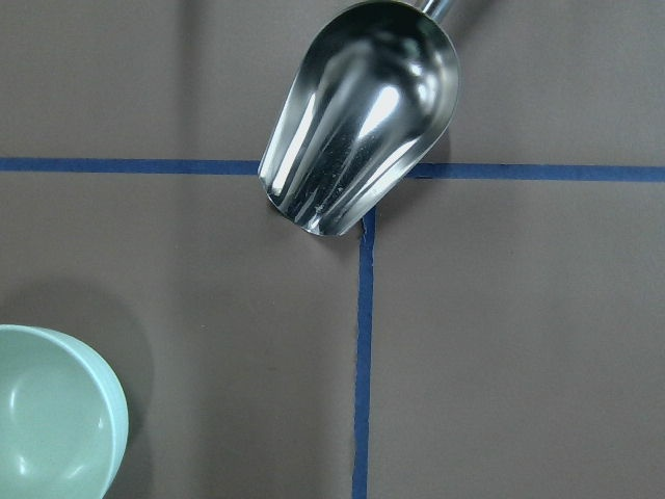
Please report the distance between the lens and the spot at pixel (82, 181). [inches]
13.6 inches
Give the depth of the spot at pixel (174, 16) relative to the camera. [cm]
34.1 centimetres
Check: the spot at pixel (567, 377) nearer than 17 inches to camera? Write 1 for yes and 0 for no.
1
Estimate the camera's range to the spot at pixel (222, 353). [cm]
33.5 centimetres
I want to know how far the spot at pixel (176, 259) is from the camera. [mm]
339 millimetres
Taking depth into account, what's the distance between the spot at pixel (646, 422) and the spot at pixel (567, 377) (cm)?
5.7 centimetres
